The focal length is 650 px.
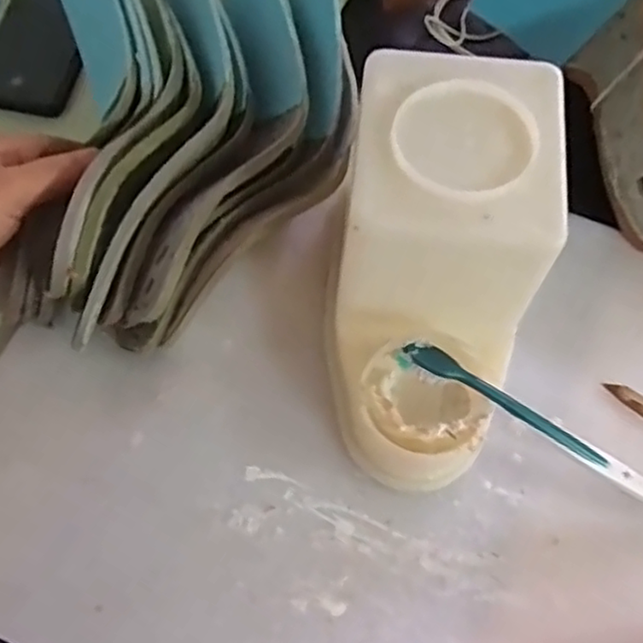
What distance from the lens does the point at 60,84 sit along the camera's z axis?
1.687 feet

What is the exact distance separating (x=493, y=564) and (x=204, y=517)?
0.515 feet

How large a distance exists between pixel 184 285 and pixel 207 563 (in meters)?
0.159

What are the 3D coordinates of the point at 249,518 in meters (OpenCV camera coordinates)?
(-0.039, 0.108, 0.342)

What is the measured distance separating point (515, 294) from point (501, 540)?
0.431ft

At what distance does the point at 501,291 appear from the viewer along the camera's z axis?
32.2cm

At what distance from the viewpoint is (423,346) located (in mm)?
336

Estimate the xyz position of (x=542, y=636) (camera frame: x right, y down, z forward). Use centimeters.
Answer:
(11.4, 16.2, 32.1)

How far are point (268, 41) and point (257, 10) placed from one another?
0.76 inches

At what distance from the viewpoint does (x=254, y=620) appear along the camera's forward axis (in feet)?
1.041

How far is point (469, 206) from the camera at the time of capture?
0.309 metres

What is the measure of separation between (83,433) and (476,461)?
0.735 ft

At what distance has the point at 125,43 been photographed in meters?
0.411

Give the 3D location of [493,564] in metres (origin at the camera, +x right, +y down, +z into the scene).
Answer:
(0.091, 0.130, 0.338)

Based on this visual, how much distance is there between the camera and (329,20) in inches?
15.59

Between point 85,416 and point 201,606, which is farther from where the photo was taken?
point 85,416

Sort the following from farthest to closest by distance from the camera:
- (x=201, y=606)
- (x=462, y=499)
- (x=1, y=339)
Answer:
(x=1, y=339)
(x=462, y=499)
(x=201, y=606)

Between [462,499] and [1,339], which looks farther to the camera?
[1,339]

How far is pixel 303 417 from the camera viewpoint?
0.381 m

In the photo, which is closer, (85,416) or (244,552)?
(244,552)

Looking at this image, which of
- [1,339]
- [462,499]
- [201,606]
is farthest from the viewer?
[1,339]

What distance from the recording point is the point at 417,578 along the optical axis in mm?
331
